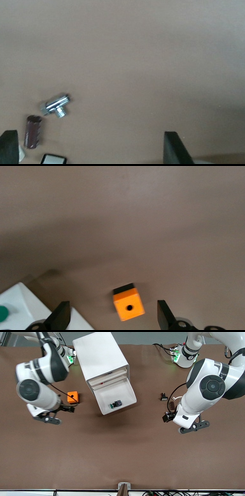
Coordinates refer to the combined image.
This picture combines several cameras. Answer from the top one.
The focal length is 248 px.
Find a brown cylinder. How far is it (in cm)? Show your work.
Pixel: (32, 131)
Edge pixels: (30, 149), (35, 115)
Size in the image = √((35 − 30)² + (149 − 115)²) = 34 px
True size ≈ 6.7 cm
Depth = focal length × true size / size in the image = 248 × 6.7 / 34 = 48.9 cm
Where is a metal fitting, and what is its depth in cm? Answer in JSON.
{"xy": [56, 105], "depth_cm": 48.4}
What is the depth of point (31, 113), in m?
0.507
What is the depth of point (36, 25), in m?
0.470
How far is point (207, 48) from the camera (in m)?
0.465
